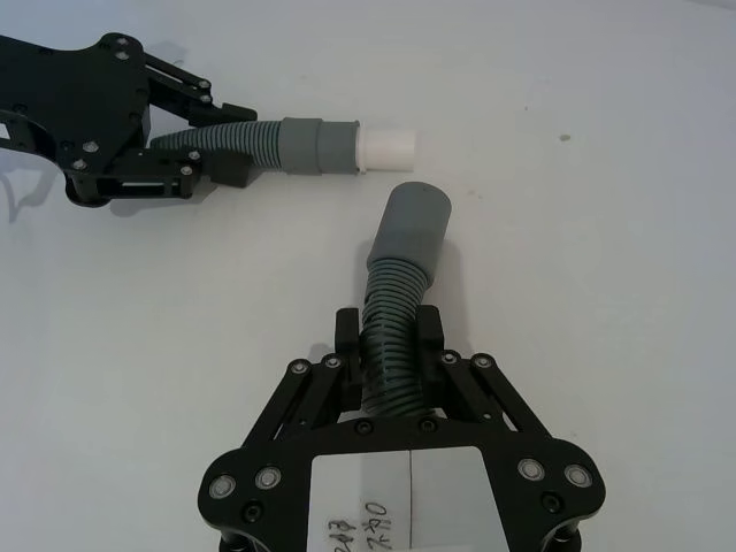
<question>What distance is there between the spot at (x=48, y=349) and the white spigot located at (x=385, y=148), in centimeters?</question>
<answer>16.2 centimeters.</answer>
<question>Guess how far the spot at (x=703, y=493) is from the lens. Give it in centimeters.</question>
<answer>13.2 centimeters.</answer>
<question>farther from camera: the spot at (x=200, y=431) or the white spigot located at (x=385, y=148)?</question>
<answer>The white spigot located at (x=385, y=148).</answer>
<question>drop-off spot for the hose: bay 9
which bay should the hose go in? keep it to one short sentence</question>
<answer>the hose should go in bay 9.</answer>
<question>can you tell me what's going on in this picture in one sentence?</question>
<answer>two black robot grippers are each holding a grey ribbed hose over a plain white surface.</answer>
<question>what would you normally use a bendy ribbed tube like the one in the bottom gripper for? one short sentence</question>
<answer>it's normally used to carry air or water from one place to another.</answer>
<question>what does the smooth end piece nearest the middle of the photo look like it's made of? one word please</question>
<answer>plastic</answer>
